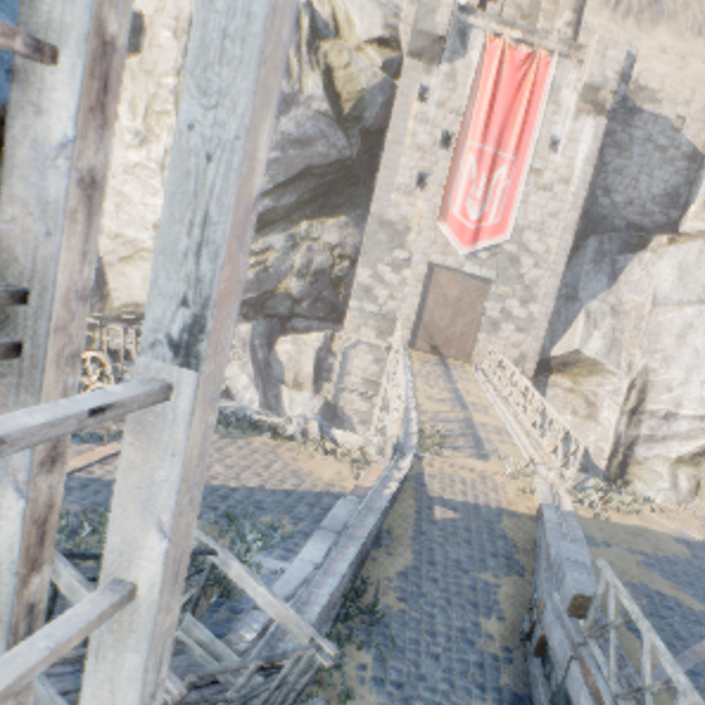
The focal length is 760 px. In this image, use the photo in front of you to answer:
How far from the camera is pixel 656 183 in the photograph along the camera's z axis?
36468mm

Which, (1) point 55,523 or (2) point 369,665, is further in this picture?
(2) point 369,665

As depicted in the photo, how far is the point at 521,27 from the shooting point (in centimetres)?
3317

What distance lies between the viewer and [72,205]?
3098 millimetres

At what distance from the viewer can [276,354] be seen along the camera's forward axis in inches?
1419

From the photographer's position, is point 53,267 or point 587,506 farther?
point 587,506

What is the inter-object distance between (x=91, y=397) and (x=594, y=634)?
8.49 metres

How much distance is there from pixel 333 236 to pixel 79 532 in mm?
27592

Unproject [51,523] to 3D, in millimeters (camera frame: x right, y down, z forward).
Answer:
(-1275, 761, 3443)

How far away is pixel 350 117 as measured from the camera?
1415 inches

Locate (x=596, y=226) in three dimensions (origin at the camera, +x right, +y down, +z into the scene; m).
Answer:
(12.11, -6.04, 36.90)

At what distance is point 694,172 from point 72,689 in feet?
123

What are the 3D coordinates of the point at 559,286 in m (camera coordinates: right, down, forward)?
(9.58, -2.94, 34.41)

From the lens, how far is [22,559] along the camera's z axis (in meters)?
3.29

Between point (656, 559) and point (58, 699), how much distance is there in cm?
1192

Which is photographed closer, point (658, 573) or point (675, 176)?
point (658, 573)

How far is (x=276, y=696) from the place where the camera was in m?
6.35

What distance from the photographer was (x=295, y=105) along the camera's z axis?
34.7 m

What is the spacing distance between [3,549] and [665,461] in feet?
106

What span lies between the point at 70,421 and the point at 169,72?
119ft

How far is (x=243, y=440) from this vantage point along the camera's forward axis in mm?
15683

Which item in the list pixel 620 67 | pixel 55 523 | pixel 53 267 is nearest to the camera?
pixel 53 267

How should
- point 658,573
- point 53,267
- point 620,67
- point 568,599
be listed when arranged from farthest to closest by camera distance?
point 620,67, point 658,573, point 568,599, point 53,267
